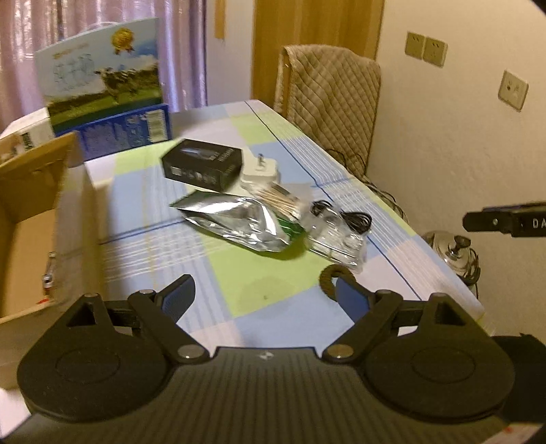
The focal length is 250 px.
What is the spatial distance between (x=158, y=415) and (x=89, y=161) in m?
0.61

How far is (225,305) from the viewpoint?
0.888ft

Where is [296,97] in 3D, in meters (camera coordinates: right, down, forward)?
(0.093, -0.370, 0.731)

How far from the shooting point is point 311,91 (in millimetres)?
733

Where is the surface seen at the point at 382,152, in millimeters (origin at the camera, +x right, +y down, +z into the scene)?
(468, -257, 926)

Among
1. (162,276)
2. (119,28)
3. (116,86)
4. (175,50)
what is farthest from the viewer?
(175,50)

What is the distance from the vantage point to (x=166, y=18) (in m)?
1.01

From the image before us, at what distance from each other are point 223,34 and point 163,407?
1141 mm

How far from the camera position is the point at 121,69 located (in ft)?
1.27

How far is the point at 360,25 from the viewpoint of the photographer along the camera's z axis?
67.4 cm

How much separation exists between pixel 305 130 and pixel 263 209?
0.56 m

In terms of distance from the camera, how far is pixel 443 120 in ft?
2.04

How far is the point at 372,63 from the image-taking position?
759 millimetres

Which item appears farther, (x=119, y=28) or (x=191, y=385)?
(x=119, y=28)

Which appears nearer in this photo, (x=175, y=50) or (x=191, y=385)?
(x=191, y=385)

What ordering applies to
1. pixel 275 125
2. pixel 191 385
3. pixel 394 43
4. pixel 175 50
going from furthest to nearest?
pixel 175 50 > pixel 394 43 > pixel 275 125 > pixel 191 385

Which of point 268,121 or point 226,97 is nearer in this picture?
point 268,121

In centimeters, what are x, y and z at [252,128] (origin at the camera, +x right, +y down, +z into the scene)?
(-3.4, -21.2, 59.4)

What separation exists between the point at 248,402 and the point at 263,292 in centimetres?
24.8

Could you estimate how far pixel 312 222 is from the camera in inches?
12.78

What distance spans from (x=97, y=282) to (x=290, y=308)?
228 mm

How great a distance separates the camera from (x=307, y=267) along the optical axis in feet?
1.03

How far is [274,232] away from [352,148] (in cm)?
75.9
